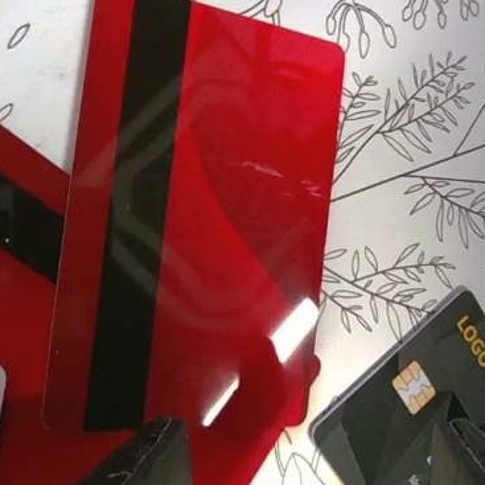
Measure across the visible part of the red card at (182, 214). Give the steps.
True size ≈ 5.3 cm
Edge pixels: (68, 202), (325, 231)
Size in the image = √((325 − 68)² + (231 − 202)²) = 259 px
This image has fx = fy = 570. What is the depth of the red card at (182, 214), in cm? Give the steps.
Distance from the camera = focal length × true size / size in the image = 570 × 5.3 / 259 = 11.7 cm
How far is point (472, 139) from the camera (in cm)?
14.5
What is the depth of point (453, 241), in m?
0.14
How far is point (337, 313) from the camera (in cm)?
13.1
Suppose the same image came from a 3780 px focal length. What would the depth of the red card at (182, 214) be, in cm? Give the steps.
Distance from the camera = focal length × true size / size in the image = 3780 × 5.3 / 259 = 77.4 cm
